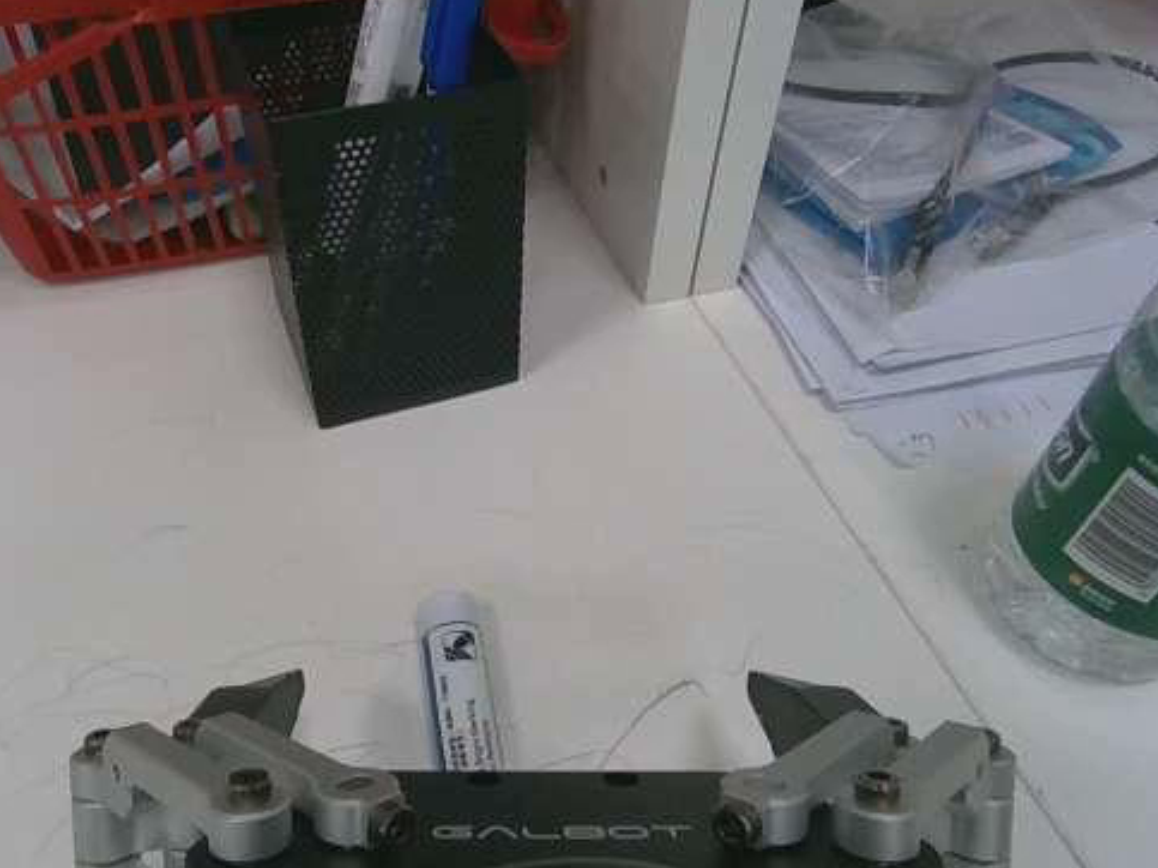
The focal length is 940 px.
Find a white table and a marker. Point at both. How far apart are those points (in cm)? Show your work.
White table: pixel (13, 591), depth ~ 27.1 cm
Marker: pixel (459, 694), depth ~ 23.1 cm
Offset in the image plane ~ 13.3 cm
Depth offset = 27.1 - 23.1 = 4.0 cm
Distance = sqrt(offset in the image plane**2 + depth offset**2) = sqrt(13.3**2 + 4.0**2) = 13.9 cm
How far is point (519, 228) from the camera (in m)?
0.284
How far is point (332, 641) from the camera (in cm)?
26.1
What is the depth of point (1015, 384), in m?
0.323
